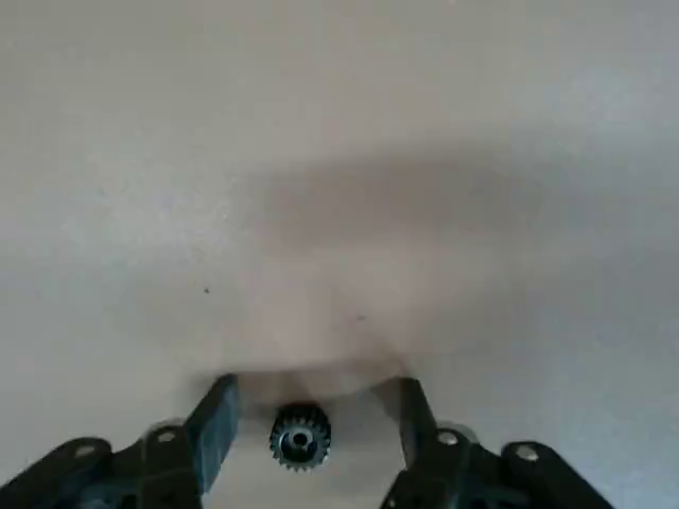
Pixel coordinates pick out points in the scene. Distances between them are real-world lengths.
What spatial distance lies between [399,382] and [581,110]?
11.4cm

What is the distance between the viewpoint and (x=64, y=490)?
0.287ft

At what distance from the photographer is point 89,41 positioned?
14.0 cm

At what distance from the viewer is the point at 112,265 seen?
150mm

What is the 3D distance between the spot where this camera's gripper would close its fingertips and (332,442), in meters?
0.02

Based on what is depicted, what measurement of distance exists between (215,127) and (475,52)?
0.301 feet

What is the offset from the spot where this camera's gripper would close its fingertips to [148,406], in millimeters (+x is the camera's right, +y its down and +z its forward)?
(-66, 5, 1)

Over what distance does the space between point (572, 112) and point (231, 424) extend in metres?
0.16

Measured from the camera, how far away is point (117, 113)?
0.468 ft

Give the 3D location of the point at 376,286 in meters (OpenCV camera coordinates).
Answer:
(0.012, 0.009, 0.148)

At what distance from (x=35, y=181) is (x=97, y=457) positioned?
104 mm

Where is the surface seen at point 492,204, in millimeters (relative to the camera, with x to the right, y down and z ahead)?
(53, -20, 143)

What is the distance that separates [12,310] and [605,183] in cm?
22.0

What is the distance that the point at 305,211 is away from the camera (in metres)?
0.14

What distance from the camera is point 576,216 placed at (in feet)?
0.47

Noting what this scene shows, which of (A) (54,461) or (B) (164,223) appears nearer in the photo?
(A) (54,461)

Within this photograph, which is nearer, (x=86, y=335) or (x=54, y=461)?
(x=54, y=461)

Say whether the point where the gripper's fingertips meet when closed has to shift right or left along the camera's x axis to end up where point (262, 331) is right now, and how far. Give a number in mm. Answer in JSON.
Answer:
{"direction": "left", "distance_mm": 21}

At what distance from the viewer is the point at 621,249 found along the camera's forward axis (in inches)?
5.67

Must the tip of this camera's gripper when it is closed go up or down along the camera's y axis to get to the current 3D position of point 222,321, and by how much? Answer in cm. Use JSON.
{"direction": "up", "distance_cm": 2.8}

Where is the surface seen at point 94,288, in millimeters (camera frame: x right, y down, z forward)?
(-91, 11, 151)

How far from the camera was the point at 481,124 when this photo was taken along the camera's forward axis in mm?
140

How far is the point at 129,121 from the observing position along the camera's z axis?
0.14 metres

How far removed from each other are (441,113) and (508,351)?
0.09m
